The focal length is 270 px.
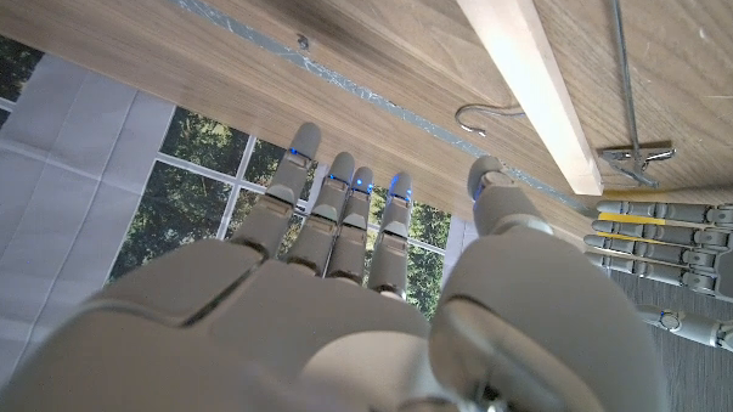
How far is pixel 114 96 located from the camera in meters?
0.420

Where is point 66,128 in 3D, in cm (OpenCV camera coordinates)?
(-41.0, -9.8, 39.5)

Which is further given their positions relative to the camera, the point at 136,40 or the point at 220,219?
the point at 220,219

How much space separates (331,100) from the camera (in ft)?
1.007

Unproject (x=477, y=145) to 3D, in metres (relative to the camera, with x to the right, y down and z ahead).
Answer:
(0.130, -0.065, 0.312)

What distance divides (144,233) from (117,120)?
15.8 cm

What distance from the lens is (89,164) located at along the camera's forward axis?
402 mm

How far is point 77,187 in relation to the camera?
1.292ft

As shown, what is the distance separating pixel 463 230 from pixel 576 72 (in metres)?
0.498

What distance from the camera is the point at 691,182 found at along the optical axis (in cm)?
26.9

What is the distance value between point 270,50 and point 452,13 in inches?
6.52

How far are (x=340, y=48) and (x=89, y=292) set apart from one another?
0.452 m

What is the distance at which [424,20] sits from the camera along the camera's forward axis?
0.601 ft

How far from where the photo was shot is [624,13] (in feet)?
0.475

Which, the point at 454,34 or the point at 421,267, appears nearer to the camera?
the point at 454,34

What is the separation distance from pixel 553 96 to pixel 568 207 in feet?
0.991

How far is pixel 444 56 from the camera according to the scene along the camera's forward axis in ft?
0.677

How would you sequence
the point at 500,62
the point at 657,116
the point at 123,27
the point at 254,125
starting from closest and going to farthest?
the point at 500,62 → the point at 657,116 → the point at 123,27 → the point at 254,125

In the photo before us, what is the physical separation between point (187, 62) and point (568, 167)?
426 millimetres

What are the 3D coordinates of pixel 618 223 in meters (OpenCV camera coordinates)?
(0.348, 0.022, 0.356)

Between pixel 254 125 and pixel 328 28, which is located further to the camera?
pixel 254 125

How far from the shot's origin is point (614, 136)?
23.5 centimetres

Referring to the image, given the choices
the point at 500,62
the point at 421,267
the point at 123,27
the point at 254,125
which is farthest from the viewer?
the point at 421,267
